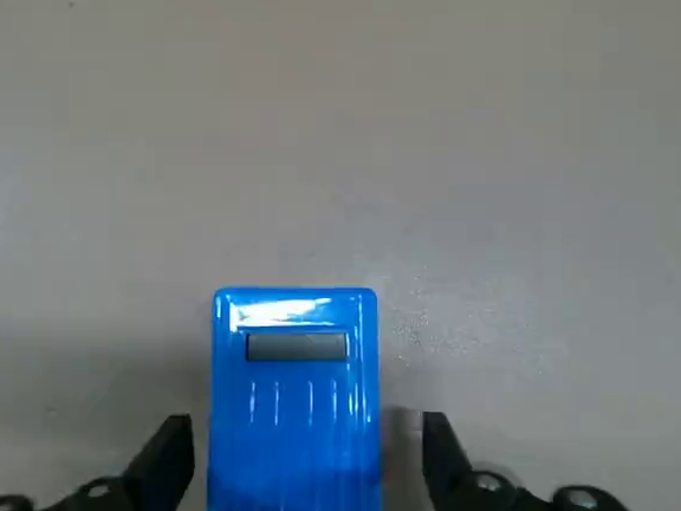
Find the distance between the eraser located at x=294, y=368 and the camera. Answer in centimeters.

13.3 centimeters

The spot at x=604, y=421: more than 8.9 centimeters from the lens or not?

yes

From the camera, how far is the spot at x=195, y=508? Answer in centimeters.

15.4 centimeters

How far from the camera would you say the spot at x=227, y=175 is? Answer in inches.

7.1 inches

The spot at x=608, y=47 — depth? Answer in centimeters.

20.0 centimeters

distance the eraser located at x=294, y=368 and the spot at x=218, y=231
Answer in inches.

2.7 inches

